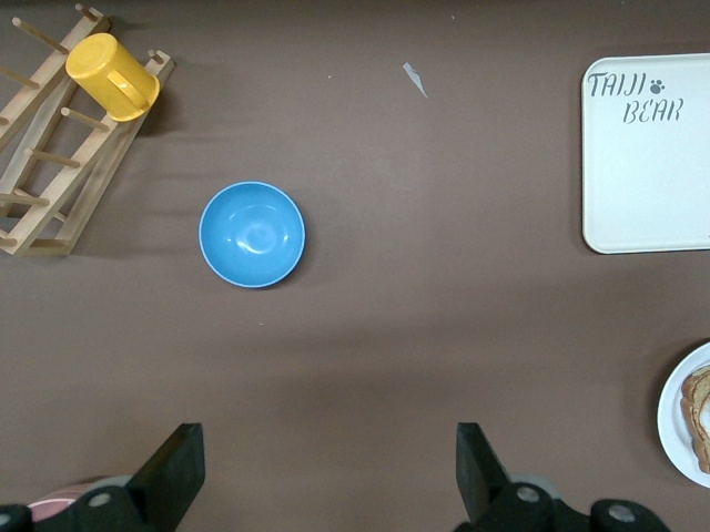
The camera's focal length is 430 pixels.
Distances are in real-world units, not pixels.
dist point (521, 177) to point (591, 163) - 100 millimetres
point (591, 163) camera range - 593 millimetres
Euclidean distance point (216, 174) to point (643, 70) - 601 millimetres
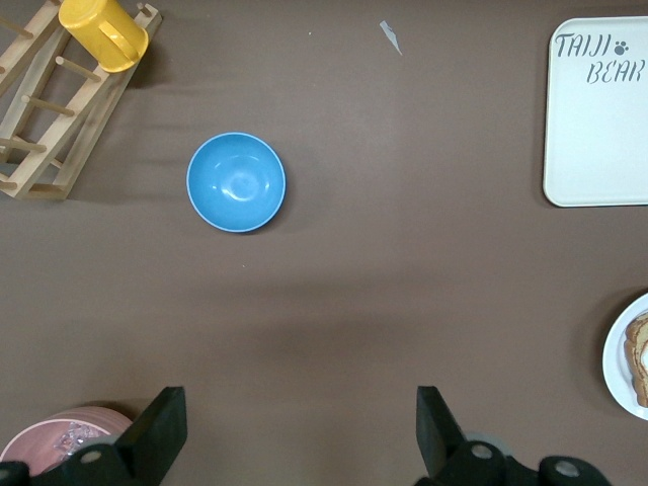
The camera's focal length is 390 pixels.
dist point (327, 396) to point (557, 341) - 378 millimetres
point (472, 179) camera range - 586 millimetres
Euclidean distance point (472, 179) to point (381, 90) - 189 millimetres
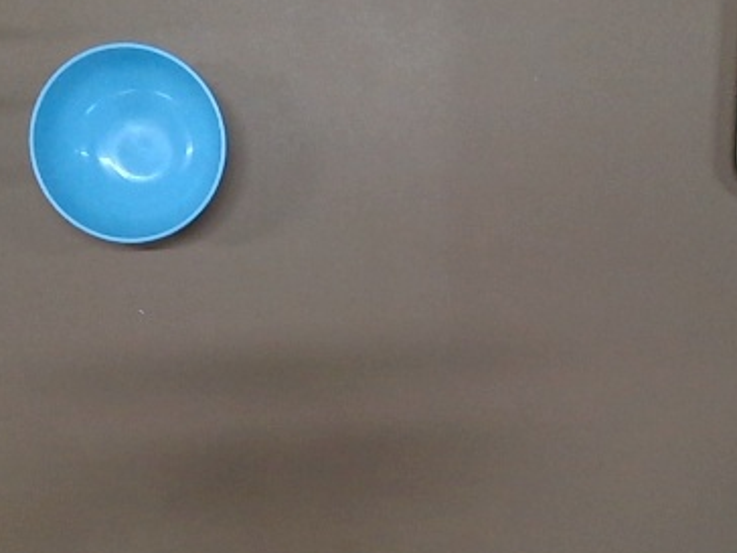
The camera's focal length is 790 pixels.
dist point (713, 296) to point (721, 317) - 18 millimetres
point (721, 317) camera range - 635 millimetres
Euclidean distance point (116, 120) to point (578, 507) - 470 millimetres
